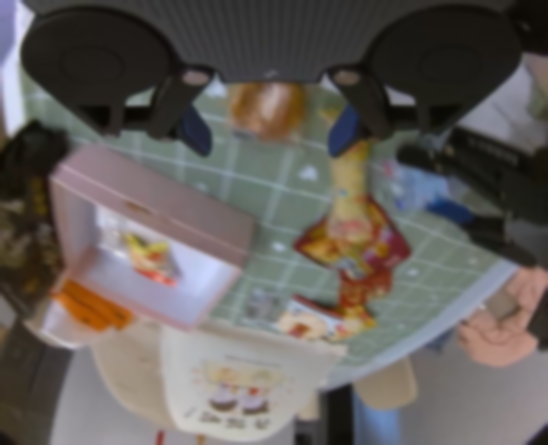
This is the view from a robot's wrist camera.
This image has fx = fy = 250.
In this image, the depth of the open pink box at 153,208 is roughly twenty-one centimetres.
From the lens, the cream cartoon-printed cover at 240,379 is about forty-one centimetres away.
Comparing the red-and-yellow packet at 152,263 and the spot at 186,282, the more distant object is the spot at 186,282.
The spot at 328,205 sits twenty-five centimetres from the camera.
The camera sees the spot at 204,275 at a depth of thirty-four centimetres.
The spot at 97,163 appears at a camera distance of twenty centimetres.
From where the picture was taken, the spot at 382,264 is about twenty-nine centimetres away.
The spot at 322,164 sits twenty-two centimetres from the camera.
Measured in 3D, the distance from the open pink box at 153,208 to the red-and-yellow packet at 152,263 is thirteen centimetres.
